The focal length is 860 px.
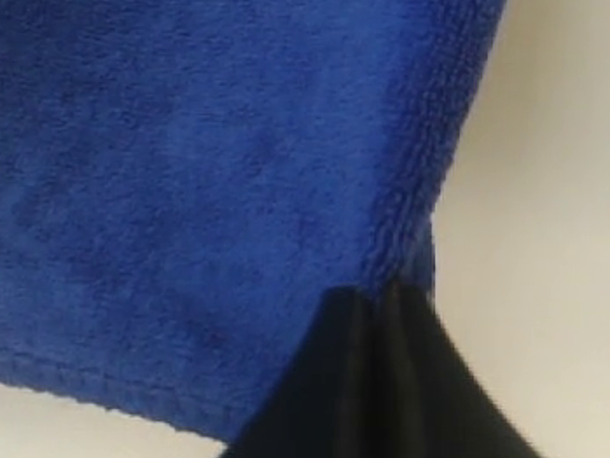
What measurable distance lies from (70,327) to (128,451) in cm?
5.0

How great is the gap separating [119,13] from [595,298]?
0.403 feet

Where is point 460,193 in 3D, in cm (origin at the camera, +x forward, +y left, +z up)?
(19.3, -3.5, 0.8)

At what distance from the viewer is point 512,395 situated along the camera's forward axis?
0.199 meters

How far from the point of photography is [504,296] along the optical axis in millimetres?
196

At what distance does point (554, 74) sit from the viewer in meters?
0.193

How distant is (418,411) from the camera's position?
0.284 feet

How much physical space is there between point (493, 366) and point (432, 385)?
0.367 feet

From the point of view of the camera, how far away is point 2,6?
0.166 m

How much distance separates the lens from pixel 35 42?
0.164m

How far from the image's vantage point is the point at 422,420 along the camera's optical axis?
85 mm

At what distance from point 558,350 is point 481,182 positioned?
0.140 feet

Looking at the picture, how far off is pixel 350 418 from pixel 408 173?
0.174 ft

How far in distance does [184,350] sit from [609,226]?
0.109 m

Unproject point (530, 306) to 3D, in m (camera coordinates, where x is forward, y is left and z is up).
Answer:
(0.198, -0.052, -0.018)

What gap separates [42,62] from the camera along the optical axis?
163 millimetres

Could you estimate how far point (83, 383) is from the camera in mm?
142

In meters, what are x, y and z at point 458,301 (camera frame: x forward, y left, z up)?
(0.195, -0.035, -0.016)
